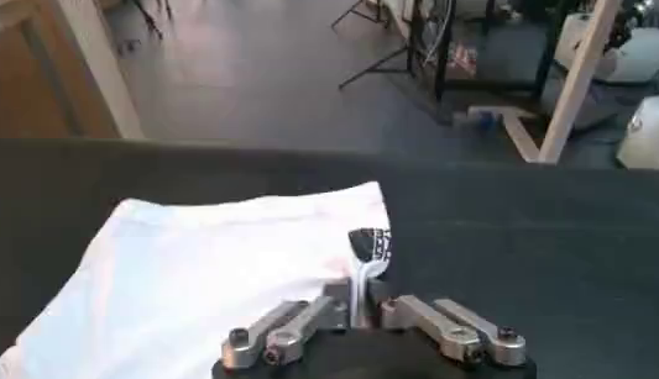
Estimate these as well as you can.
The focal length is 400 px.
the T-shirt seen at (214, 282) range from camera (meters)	0.22
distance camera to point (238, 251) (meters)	0.23
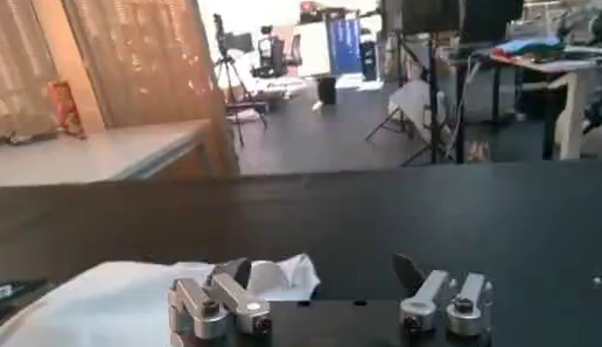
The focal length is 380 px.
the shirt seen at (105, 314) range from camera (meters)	0.39
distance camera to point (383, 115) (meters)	4.34
